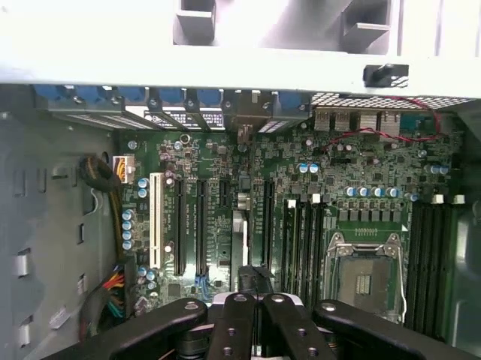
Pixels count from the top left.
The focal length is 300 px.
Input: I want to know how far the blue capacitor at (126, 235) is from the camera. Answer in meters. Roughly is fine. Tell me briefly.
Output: The depth is 0.27 m.
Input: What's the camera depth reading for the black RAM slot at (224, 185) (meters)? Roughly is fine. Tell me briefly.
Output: Depth: 0.27 m.
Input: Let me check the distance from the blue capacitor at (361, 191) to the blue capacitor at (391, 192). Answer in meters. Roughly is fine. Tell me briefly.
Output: Looks like 0.03 m.
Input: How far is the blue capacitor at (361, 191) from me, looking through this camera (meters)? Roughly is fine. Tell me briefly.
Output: The camera is 0.27 m from the blue capacitor at (361, 191).
